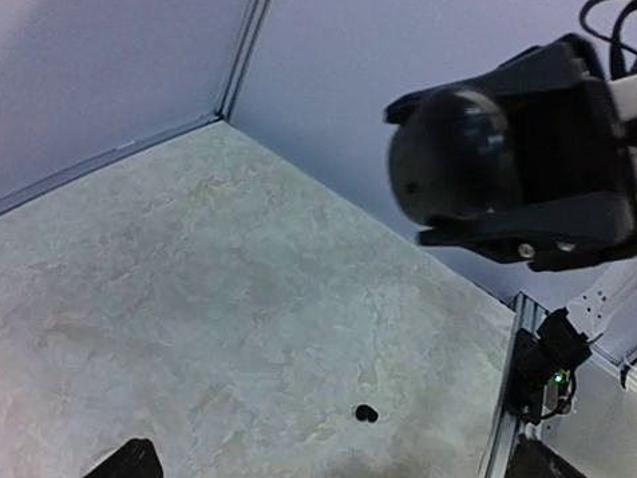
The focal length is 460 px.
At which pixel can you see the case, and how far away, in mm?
(450, 169), 131 mm

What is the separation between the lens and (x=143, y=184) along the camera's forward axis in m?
0.680

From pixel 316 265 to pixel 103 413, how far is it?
0.383 m

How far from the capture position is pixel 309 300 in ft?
2.073

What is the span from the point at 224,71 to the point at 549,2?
2.090 ft

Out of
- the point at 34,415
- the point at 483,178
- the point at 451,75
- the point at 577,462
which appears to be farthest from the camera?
the point at 451,75

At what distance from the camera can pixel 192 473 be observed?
1.291ft

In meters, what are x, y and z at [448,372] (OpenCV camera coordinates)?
(0.188, 0.194, 0.621)

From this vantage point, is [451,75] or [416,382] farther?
[451,75]

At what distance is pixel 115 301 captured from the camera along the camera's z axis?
1.658 feet

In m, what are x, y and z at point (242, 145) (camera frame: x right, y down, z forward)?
(-0.148, -0.183, 0.870)

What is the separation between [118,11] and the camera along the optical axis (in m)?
0.548

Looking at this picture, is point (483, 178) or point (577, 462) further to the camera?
point (577, 462)

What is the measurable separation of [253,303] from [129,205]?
23.9 centimetres

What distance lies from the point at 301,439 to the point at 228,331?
15.9 cm

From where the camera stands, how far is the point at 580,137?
15.6 centimetres

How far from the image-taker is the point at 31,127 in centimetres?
53.3

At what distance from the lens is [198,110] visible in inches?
35.24
